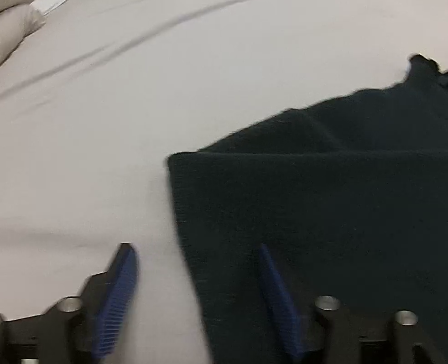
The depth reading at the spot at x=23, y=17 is 40.8 cm.
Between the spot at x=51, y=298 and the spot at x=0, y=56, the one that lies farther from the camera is the spot at x=0, y=56.
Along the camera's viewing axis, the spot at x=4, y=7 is 35.4 cm out.
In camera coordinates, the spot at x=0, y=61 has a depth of 36.1 cm.
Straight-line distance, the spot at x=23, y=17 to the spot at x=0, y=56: 12.8 cm.
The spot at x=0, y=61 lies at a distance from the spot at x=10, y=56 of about 2.3 cm.
